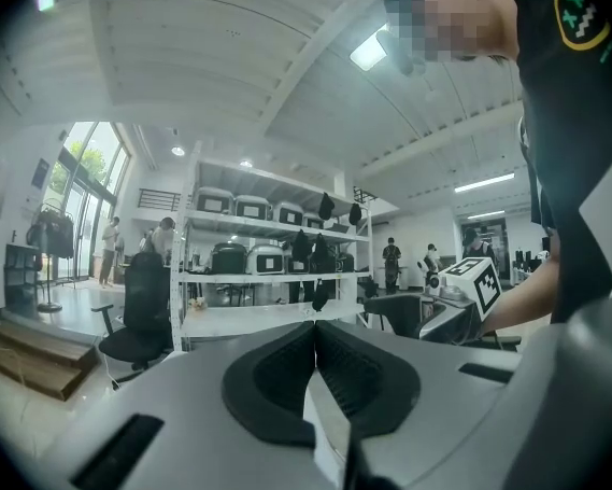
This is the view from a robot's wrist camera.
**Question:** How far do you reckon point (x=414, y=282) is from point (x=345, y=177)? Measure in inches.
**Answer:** 180.3 in

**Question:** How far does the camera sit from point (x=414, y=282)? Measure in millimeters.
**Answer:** 4954 mm

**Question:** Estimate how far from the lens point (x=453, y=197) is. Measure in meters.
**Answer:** 3.679 m

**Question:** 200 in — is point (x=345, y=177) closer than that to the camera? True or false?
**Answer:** true

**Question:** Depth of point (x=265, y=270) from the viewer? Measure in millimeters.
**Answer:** 1360 mm

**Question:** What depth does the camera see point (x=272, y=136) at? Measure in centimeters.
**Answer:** 207.5 cm

